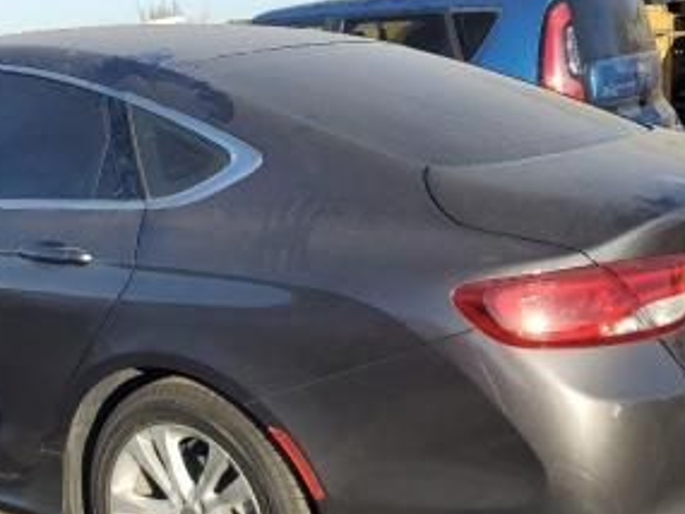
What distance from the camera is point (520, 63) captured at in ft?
22.5

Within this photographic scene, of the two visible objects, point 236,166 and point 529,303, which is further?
point 236,166

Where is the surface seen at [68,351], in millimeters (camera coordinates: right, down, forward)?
(-744, 256, 3207)

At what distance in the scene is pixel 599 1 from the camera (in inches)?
280

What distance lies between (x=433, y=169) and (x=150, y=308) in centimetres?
78

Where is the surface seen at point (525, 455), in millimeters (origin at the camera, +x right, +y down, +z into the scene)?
(384, 423, 2609)

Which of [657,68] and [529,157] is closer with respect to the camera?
[529,157]

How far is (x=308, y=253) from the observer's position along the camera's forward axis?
2.86m

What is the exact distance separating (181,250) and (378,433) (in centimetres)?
72

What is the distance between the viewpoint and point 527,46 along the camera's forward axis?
6875 mm

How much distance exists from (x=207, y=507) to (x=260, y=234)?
2.36 ft

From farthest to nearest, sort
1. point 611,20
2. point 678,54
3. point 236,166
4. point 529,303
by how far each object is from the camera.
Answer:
point 678,54 → point 611,20 → point 236,166 → point 529,303

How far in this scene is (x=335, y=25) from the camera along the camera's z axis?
25.1 ft

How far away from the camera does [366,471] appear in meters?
2.76

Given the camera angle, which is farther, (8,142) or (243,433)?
(8,142)

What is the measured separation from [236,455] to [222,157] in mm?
774

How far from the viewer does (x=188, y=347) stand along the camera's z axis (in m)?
2.95

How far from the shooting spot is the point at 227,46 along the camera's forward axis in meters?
3.79

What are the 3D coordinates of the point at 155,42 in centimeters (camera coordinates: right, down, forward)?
(-59, -68, 381)

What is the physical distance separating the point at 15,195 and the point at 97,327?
0.58m

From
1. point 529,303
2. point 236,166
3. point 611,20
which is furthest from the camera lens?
point 611,20

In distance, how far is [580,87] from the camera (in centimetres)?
682

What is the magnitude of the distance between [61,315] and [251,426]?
0.68m
